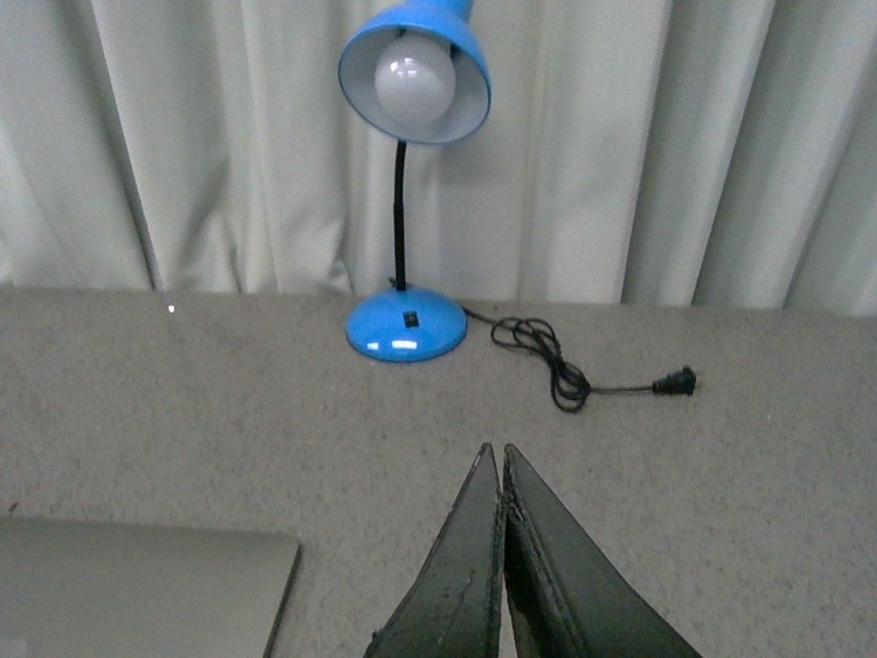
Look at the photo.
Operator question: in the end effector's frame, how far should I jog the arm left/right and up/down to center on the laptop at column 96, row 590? The in-plane displacement from the gripper axis to the laptop at column 96, row 590 amounts to 24 cm to the left and 26 cm down.
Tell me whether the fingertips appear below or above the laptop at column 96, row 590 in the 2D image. In the 2D image, the fingertips are above the laptop at column 96, row 590.
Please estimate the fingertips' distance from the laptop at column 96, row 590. The separation between the fingertips and the laptop at column 96, row 590 measures 38 cm.
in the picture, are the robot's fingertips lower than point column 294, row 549 No.
